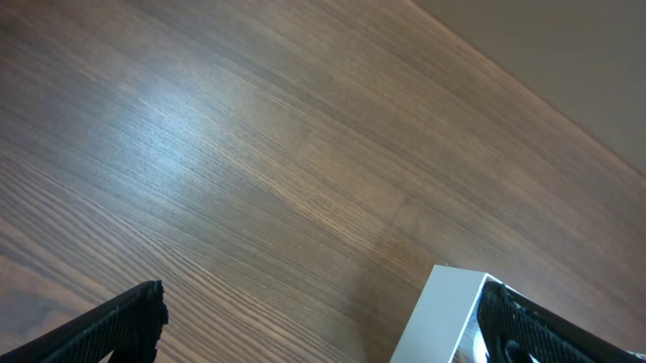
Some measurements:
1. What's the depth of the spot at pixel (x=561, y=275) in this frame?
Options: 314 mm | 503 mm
503 mm
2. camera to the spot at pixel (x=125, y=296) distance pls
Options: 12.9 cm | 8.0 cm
8.0 cm
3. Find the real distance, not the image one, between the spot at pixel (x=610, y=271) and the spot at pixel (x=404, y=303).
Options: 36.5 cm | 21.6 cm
36.5 cm
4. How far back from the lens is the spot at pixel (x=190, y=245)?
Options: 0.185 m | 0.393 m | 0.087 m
0.393 m
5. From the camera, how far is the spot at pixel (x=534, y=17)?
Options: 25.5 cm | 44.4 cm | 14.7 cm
44.4 cm
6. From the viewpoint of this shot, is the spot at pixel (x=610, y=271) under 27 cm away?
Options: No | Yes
No
